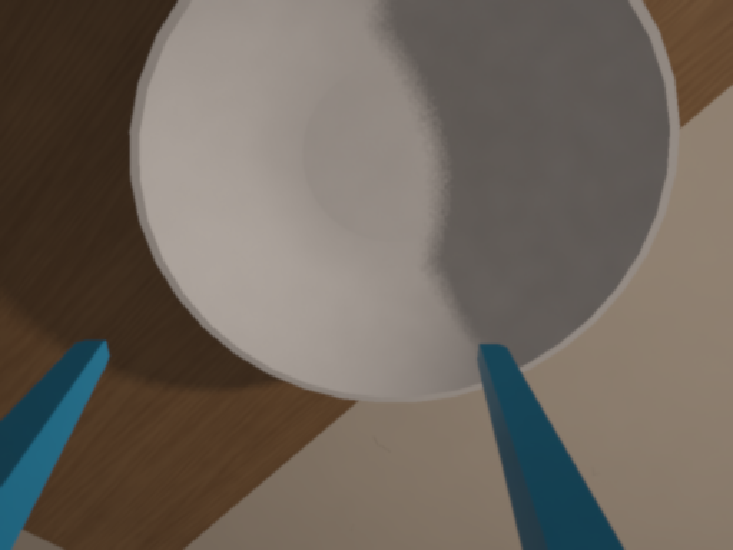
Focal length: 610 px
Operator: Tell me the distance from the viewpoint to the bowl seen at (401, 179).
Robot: 9.6 inches.
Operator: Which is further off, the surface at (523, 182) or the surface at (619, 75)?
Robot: The surface at (523, 182).
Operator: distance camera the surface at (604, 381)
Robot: 12.0 inches.
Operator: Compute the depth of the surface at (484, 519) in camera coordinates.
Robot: 14.0 inches.
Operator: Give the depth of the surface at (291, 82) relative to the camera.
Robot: 8.8 inches.
